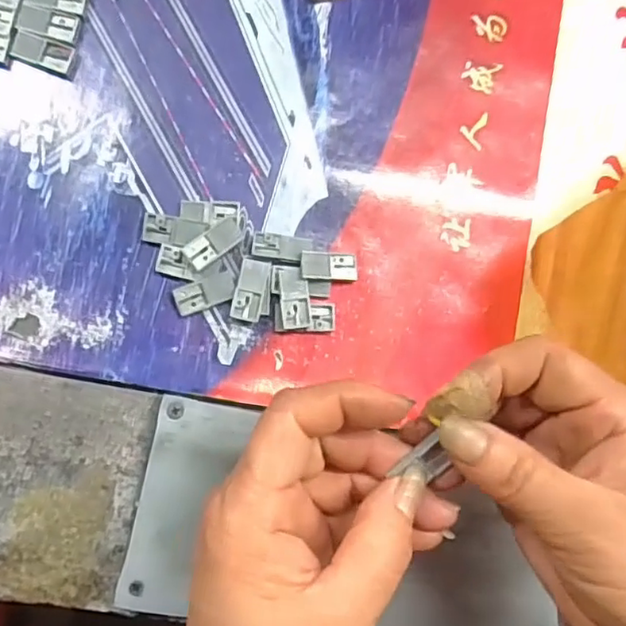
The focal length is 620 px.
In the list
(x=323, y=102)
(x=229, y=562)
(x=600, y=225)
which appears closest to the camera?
(x=229, y=562)

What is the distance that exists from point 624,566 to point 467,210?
0.176 metres

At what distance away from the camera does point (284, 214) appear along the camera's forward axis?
29.7 centimetres

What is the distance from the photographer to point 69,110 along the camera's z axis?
0.953 ft

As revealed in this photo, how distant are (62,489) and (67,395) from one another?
0.042 m

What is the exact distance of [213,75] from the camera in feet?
0.984

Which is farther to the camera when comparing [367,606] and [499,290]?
[499,290]

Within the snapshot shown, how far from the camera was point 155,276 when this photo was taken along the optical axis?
0.287 metres

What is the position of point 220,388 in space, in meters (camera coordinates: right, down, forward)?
(-0.043, 0.035, 0.284)

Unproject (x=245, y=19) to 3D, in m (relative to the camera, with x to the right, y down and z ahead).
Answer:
(-0.033, -0.144, 0.303)

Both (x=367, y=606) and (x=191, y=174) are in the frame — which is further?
(x=191, y=174)

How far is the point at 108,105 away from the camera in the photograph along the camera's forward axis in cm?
29.2

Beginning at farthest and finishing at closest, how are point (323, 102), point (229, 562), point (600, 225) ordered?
point (323, 102)
point (600, 225)
point (229, 562)

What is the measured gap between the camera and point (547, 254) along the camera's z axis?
264 mm

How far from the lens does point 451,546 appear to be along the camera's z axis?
0.935ft

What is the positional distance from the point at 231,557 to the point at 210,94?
213 mm

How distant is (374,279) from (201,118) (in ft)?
0.374

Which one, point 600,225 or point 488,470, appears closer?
point 488,470

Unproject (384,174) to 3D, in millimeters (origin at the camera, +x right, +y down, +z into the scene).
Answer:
(35, -68, 304)

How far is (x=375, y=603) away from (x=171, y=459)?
0.391 ft

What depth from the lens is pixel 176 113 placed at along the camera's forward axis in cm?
29.5

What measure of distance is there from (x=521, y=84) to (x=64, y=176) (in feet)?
0.758

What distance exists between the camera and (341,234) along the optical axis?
300 millimetres
